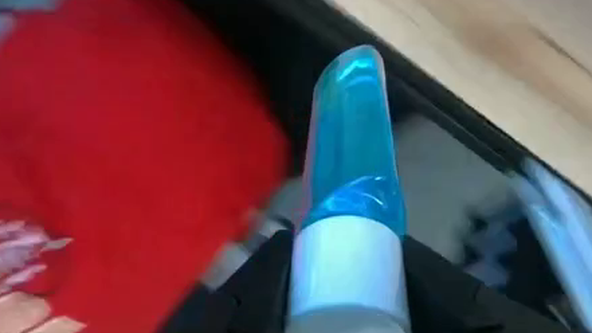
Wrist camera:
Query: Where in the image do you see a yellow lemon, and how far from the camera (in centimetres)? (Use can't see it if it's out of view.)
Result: can't see it
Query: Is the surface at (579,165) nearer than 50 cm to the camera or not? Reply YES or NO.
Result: YES
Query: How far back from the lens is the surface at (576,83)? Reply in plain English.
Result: Roughly 18.6 cm.
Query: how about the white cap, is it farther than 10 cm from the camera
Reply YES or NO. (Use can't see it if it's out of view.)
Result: NO
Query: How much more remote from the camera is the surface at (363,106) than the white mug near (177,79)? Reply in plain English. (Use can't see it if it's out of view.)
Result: can't see it
